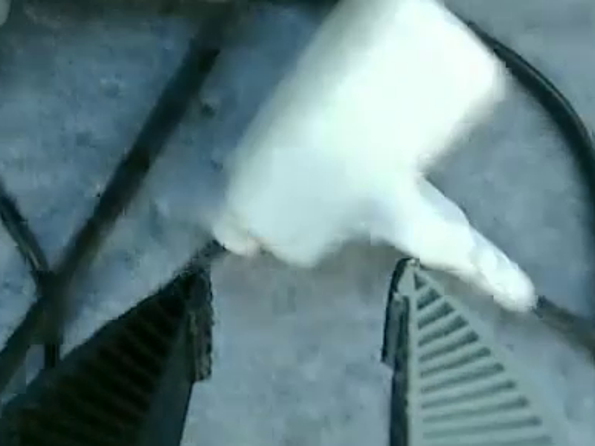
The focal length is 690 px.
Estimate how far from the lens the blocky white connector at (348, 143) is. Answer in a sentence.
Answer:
From where the picture was taken, the blocky white connector at (348, 143) is about 120 millimeters away.
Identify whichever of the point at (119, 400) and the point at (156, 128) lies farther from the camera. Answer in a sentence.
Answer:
Depth comparison of the point at (119, 400) and the point at (156, 128): the farther is the point at (156, 128).
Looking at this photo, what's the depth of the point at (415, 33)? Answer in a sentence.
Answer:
From where the picture was taken, the point at (415, 33) is about 114 millimeters away.
